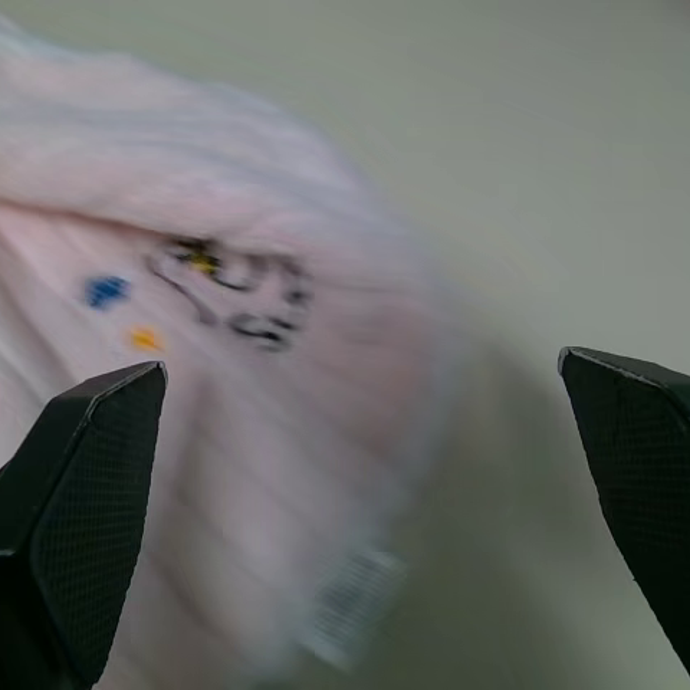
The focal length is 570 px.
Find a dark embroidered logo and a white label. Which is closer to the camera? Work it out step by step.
Dark embroidered logo: pixel (232, 288), depth ≈ 14.7 cm
White label: pixel (351, 595), depth ≈ 10.6 cm
Compare the depths: 10.6 < 14.7
Closer: white label
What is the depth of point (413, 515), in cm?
11.5
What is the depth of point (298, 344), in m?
0.140
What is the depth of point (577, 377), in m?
0.097
